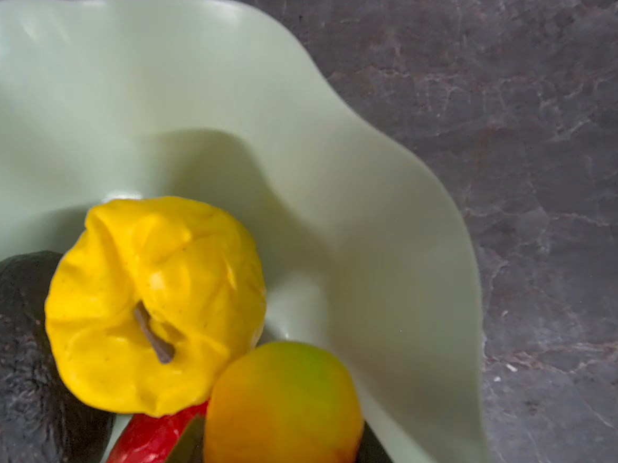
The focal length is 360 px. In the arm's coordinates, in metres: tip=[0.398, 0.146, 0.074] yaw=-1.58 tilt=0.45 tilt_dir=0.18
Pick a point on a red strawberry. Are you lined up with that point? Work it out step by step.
Red strawberry: pixel (144, 445)
Going straight down, the gripper lands at: (291, 433)
Error right in the picture: about -0.054 m
Error up in the picture: about -0.020 m
Picture right, in the arm's axes = (cos(yaw), sin(yaw)) = (cos(-1.58), sin(-1.58)) = (-0.009, -1.000)
Picture up, in the arm's axes = (-sin(yaw), cos(yaw)) = (1.000, -0.009)
Move = error right * picture right + error up * picture up = -0.054 * (-0.009, -1.000) + (-0.020) * (1.000, -0.009) = (-0.020, 0.054) m
Target = tip + move = (0.398, 0.146) + (-0.020, 0.054) = (0.378, 0.200) m
Length of the move = sqrt((-0.020)^2 + 0.054^2) = 0.058 m
Lined up (within 0.02 m)? 0.058 >= 0.02, so no
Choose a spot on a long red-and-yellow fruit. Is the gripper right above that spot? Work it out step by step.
Long red-and-yellow fruit: pixel (285, 423)
Going straight down, the gripper lands at: (291, 433)
Error right in the picture: about 0.001 m
Error up in the picture: about 0.015 m
Picture right, in the arm's axes = (cos(yaw), sin(yaw)) = (cos(-1.58), sin(-1.58)) = (-0.009, -1.000)
Picture up, in the arm's axes = (-sin(yaw), cos(yaw)) = (1.000, -0.009)
Move = error right * picture right + error up * picture up = 0.001 * (-0.009, -1.000) + 0.015 * (1.000, -0.009) = (0.015, -0.001) m
Target = tip + move = (0.398, 0.146) + (0.015, -0.001) = (0.413, 0.145) m
Length of the move = sqrt(0.015^2 + (-0.001)^2) = 0.015 m
Lined up (within 0.02 m)? 0.015 < 0.02, so yes
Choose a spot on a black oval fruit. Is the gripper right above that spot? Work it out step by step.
Black oval fruit: pixel (43, 436)
Going straight down, the gripper lands at: (291, 433)
Error right in the picture: about -0.089 m
Error up in the picture: about -0.017 m
Picture right, in the arm's axes = (cos(yaw), sin(yaw)) = (cos(-1.58), sin(-1.58)) = (-0.009, -1.000)
Picture up, in the arm's axes = (-sin(yaw), cos(yaw)) = (1.000, -0.009)
Move = error right * picture right + error up * picture up = -0.089 * (-0.009, -1.000) + (-0.017) * (1.000, -0.009) = (-0.016, 0.089) m
Target = tip + move = (0.398, 0.146) + (-0.016, 0.089) = (0.382, 0.235) m
Length of the move = sqrt((-0.016)^2 + 0.089^2) = 0.090 m
Lined up (within 0.02 m)? 0.090 >= 0.02, so no
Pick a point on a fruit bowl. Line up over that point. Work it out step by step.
Fruit bowl: pixel (49, 106)
Going straight down, the gripper lands at: (291, 433)
Error right in the picture: about -0.082 m
Error up in the picture: about 0.088 m
Picture right, in the arm's axes = (cos(yaw), sin(yaw)) = (cos(-1.58), sin(-1.58)) = (-0.009, -1.000)
Picture up, in the arm's axes = (-sin(yaw), cos(yaw)) = (1.000, -0.009)
Move = error right * picture right + error up * picture up = -0.082 * (-0.009, -1.000) + 0.088 * (1.000, -0.009) = (0.089, 0.081) m
Target = tip + move = (0.398, 0.146) + (0.089, 0.081) = (0.487, 0.227) m
Length of the move = sqrt(0.089^2 + 0.081^2) = 0.120 m
Lined up already (within 0.02 m)? 0.120 >= 0.02, so no
